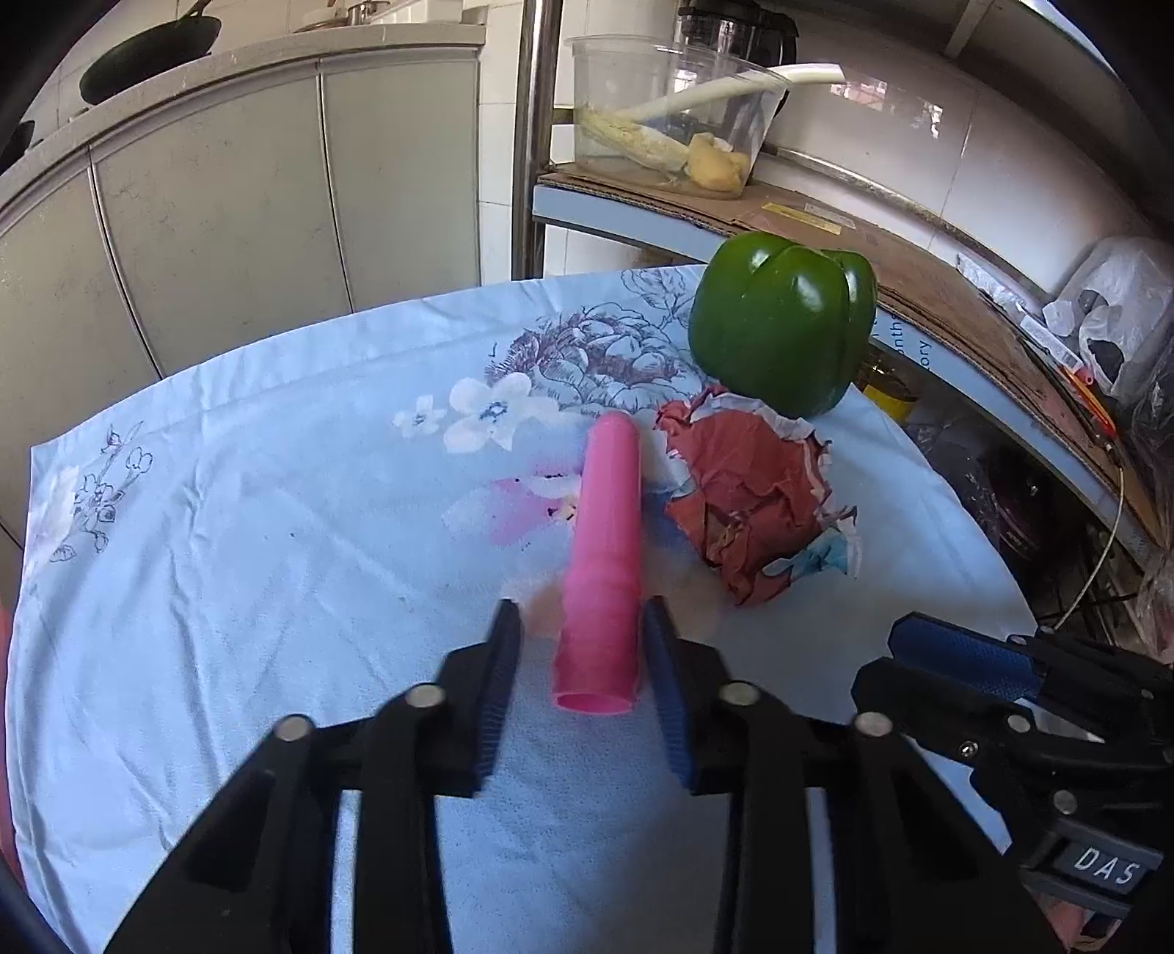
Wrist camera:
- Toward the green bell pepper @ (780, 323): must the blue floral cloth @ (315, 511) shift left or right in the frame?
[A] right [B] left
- A
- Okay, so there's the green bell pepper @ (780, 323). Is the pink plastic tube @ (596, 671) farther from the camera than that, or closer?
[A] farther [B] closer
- B
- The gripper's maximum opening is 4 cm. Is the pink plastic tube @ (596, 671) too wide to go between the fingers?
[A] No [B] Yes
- A
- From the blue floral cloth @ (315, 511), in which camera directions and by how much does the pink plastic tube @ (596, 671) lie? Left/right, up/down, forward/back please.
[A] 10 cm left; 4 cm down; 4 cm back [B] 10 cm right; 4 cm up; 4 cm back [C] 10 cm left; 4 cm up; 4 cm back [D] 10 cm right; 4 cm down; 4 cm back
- D
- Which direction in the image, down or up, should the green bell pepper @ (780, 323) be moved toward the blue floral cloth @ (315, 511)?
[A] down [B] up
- A
